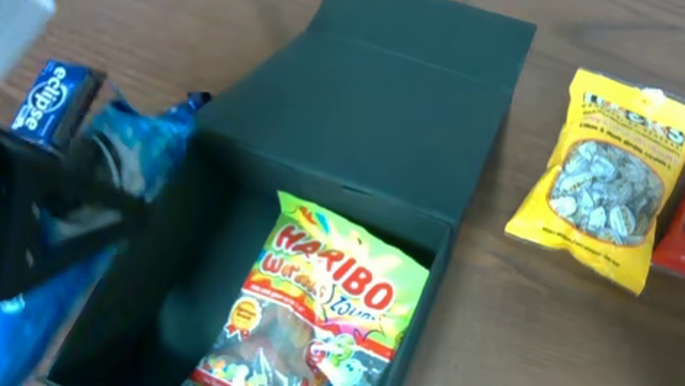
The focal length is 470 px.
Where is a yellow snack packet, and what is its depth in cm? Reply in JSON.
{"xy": [588, 210], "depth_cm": 35.7}
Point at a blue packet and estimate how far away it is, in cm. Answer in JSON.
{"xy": [3, 332], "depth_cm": 21.2}
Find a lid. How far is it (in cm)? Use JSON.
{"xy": [371, 107], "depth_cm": 37.0}
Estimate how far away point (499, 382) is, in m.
0.350
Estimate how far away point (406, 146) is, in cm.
34.3
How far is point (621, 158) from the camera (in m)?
0.366
